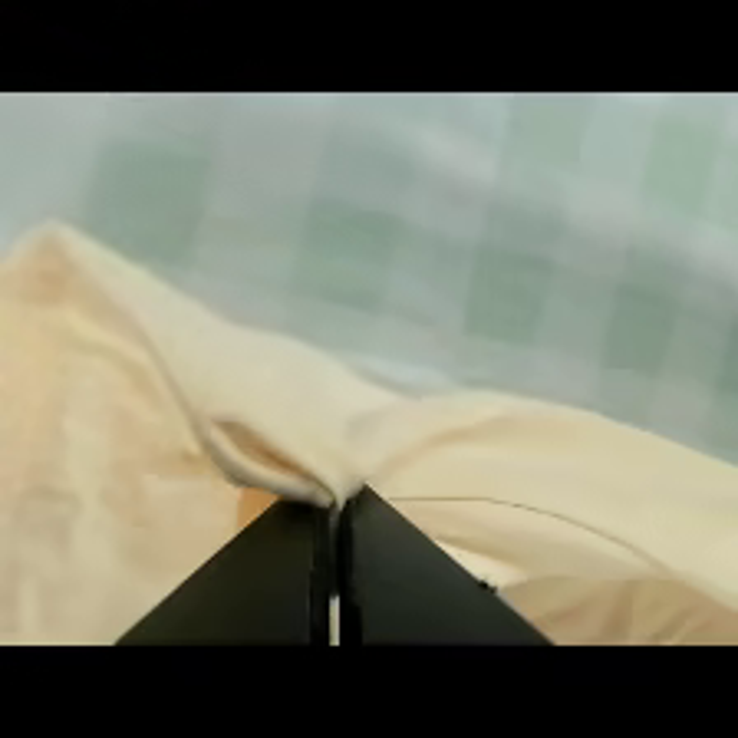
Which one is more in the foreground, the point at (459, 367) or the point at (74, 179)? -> In the comparison between the point at (459, 367) and the point at (74, 179), the closer to the camera is the point at (74, 179).
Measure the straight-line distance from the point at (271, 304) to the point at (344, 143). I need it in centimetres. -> The point at (344, 143) lies at a distance from the point at (271, 304) of about 6.8 centimeters.
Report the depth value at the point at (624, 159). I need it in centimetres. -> The camera is separated from the point at (624, 159) by 34.9 centimeters.
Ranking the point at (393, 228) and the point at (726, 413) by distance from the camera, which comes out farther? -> Depth comparison of the point at (393, 228) and the point at (726, 413): the farther is the point at (726, 413).
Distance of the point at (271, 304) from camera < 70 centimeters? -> Yes
